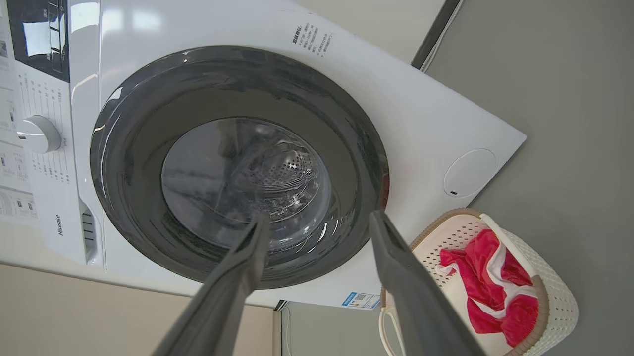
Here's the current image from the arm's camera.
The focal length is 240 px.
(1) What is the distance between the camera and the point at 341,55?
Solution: 0.352 m
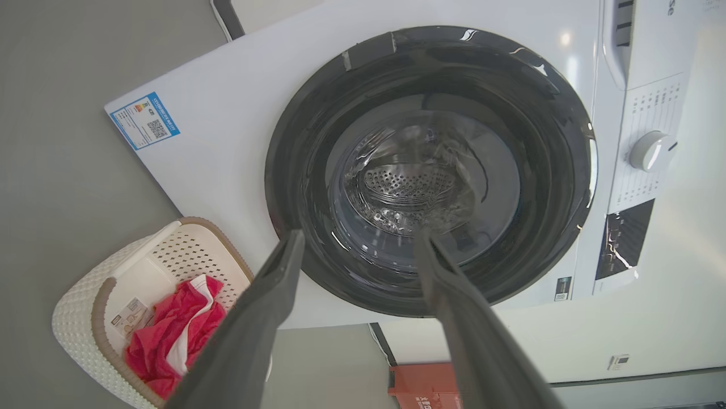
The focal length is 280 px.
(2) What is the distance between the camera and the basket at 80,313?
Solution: 0.309 m
